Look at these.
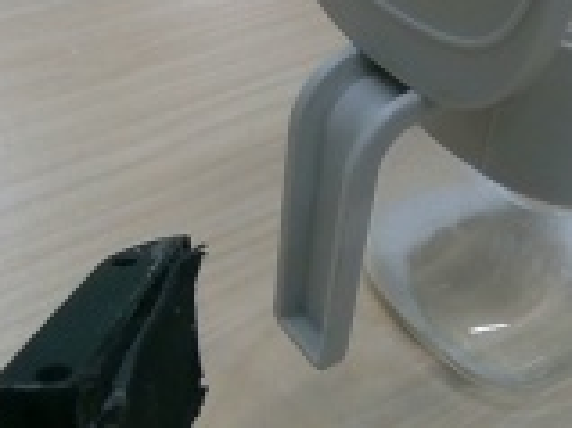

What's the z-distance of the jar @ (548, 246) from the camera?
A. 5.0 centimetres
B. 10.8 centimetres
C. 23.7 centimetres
C
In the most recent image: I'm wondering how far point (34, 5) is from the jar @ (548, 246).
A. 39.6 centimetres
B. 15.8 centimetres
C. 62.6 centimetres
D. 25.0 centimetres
D
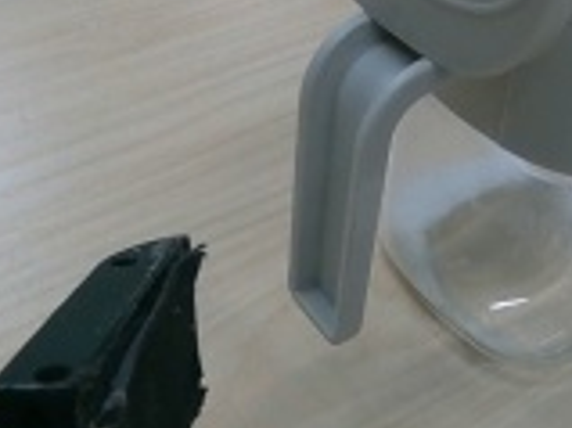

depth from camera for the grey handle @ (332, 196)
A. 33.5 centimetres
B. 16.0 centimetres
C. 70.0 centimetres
B
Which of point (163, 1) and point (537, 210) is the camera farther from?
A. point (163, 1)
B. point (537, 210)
A
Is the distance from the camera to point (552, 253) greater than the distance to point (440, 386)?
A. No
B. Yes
B
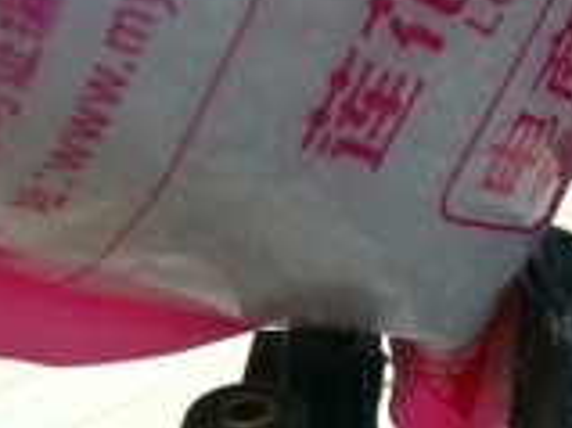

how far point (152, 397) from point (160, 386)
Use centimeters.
0.5 centimetres
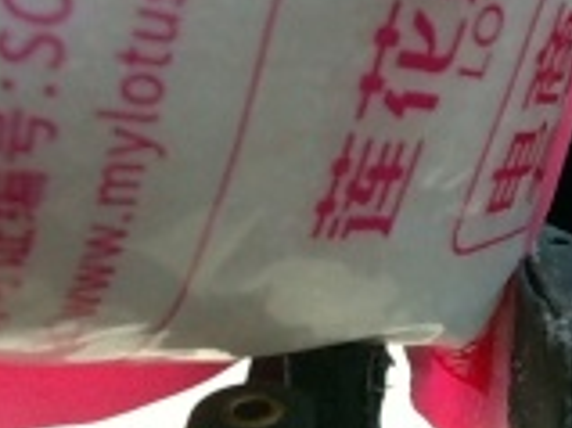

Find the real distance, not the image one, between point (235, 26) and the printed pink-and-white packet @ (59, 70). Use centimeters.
1.1 centimetres
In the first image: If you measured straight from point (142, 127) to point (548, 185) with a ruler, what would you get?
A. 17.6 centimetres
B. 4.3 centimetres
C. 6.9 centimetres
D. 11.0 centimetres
A
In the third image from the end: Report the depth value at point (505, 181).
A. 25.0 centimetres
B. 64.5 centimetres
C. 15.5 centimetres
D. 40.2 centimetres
A
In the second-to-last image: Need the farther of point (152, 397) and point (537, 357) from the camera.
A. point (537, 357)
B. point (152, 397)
B
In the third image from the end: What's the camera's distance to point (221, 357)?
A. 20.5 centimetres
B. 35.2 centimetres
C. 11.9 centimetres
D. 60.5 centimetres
A
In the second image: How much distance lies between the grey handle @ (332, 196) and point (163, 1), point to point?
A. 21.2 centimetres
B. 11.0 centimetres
A
